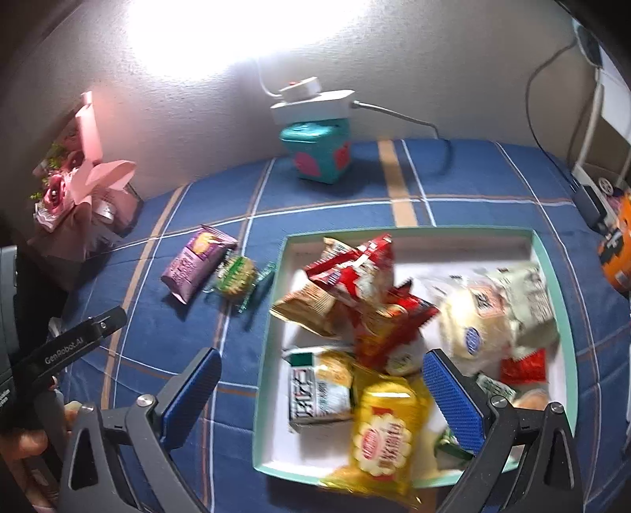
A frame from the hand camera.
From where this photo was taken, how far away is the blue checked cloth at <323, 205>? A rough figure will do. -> roughly 0.31 m
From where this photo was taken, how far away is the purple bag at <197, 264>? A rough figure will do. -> roughly 0.28 m
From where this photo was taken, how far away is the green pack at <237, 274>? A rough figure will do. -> roughly 0.26 m
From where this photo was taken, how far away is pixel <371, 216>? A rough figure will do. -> roughly 0.29 m
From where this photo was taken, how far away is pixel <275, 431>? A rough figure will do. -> roughly 0.19 m
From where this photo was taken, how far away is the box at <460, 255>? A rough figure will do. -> roughly 0.23 m
